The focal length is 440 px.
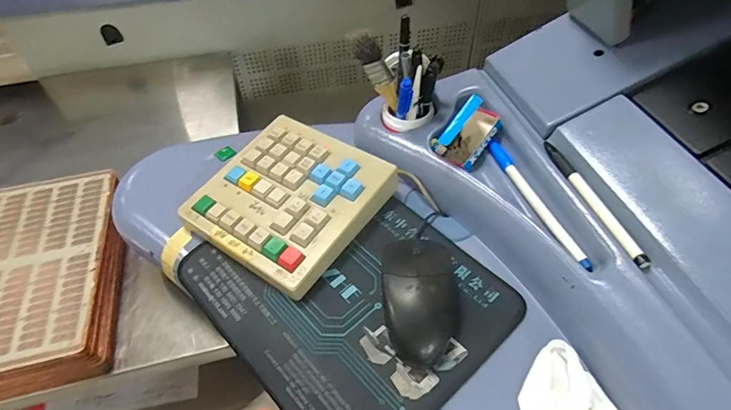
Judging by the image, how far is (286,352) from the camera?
355 millimetres

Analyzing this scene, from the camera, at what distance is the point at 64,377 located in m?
0.445

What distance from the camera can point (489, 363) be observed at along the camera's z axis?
13.36 inches

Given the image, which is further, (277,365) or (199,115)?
(199,115)

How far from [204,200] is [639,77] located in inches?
16.37

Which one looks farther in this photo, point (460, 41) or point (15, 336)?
point (460, 41)

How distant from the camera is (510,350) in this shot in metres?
0.345

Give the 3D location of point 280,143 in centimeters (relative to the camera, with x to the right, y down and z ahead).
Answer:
(-8.9, -6.4, 45.7)

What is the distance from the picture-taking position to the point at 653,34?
404 millimetres

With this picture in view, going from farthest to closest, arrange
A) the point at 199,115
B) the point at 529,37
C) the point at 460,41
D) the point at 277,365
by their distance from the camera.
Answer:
the point at 460,41, the point at 199,115, the point at 529,37, the point at 277,365

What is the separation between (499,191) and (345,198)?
14.1 centimetres

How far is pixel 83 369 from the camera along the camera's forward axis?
446 millimetres

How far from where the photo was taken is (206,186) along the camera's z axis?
447 millimetres

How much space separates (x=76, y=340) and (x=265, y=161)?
0.252m

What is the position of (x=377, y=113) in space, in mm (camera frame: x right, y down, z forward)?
(13, -102, 495)

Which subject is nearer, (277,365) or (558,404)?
(558,404)

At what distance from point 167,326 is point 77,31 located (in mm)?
586

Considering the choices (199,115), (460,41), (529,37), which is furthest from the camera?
(460,41)

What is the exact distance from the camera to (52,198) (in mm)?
549

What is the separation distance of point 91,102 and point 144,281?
16.88 inches

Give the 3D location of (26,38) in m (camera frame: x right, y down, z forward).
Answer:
(-0.594, -0.291, 0.772)

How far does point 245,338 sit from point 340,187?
0.519 ft

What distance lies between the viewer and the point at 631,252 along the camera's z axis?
12.44 inches
